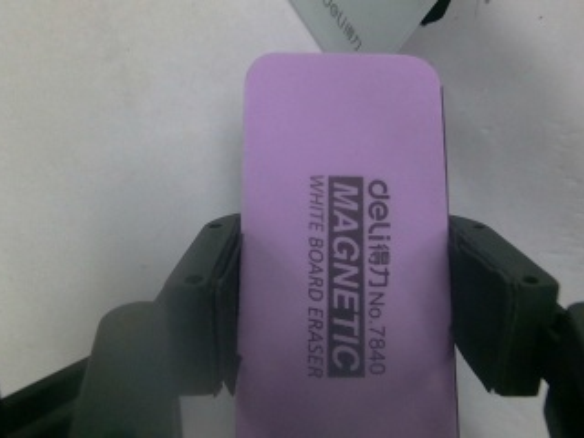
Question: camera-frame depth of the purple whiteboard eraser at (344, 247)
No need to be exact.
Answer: ~3 inches

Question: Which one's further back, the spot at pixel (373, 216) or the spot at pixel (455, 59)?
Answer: the spot at pixel (455, 59)

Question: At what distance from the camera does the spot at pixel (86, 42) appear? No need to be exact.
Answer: ~5 inches

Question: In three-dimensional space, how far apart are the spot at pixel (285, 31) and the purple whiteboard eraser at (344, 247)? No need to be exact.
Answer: ~4 inches

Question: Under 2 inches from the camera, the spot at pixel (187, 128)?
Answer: no

